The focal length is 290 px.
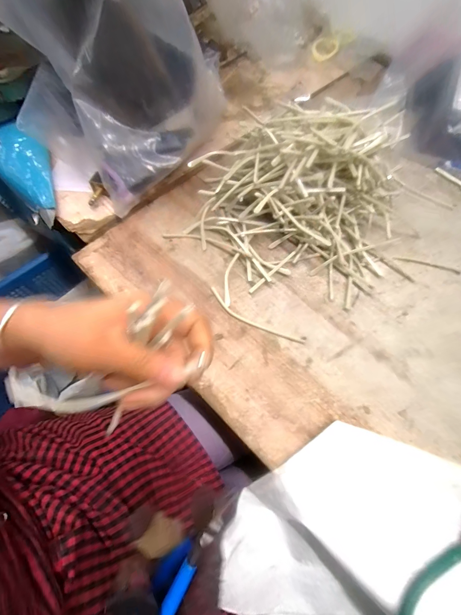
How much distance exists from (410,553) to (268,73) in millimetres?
806

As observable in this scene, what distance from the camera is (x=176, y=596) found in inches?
7.82

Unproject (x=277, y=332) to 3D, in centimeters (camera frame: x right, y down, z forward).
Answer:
(5.9, 3.2, 36.1)

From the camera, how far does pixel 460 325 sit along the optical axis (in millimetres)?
372

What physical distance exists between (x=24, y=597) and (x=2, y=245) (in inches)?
37.17

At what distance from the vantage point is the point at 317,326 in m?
0.363

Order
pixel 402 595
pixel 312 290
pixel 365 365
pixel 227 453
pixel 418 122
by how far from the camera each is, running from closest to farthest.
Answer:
pixel 402 595 → pixel 365 365 → pixel 312 290 → pixel 227 453 → pixel 418 122

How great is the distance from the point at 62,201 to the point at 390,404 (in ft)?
1.752

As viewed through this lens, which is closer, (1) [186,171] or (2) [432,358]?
(2) [432,358]

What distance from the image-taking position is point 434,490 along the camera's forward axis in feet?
0.908

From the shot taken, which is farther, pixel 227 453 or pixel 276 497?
pixel 227 453

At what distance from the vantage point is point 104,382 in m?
0.200

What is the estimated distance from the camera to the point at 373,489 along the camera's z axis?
0.285 metres

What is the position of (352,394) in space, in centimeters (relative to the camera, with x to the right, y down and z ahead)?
(14.0, 10.0, 32.9)

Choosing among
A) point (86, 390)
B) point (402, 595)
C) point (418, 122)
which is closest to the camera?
point (402, 595)

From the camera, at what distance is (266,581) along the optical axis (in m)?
0.351

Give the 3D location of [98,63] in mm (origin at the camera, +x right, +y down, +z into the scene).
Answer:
(-171, -316, 372)

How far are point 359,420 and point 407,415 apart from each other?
57 mm

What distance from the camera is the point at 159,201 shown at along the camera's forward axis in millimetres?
456

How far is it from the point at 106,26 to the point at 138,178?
15.8cm

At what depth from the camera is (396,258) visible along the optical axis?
41.3cm

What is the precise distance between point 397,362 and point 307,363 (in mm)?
111
